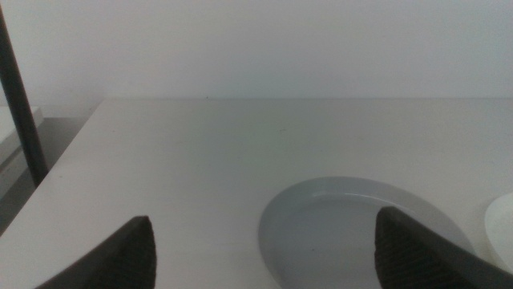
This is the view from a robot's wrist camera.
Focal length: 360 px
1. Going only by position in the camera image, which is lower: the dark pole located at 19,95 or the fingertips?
The fingertips are lower in the camera image.
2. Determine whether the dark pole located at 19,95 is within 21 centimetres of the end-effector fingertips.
No.
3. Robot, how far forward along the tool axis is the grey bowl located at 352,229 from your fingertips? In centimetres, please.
The grey bowl located at 352,229 is 19.6 centimetres ahead.
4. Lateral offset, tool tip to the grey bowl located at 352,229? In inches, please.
3.5 inches to the right to line up with the grey bowl located at 352,229.
